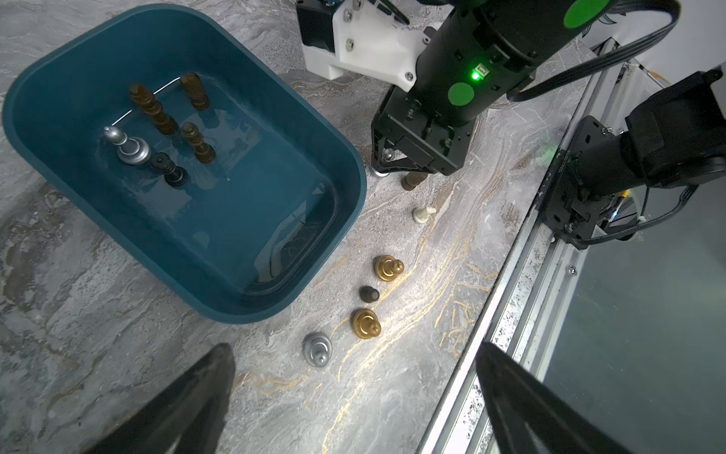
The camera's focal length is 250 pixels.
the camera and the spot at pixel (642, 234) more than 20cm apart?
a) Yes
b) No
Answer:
a) Yes
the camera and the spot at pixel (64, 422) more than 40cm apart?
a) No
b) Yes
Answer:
a) No
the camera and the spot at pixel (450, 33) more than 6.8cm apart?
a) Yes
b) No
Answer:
a) Yes
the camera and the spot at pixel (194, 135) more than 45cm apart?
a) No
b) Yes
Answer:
a) No
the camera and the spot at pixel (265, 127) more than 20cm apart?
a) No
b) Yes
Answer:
b) Yes
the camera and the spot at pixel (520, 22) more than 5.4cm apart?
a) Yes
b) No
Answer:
a) Yes
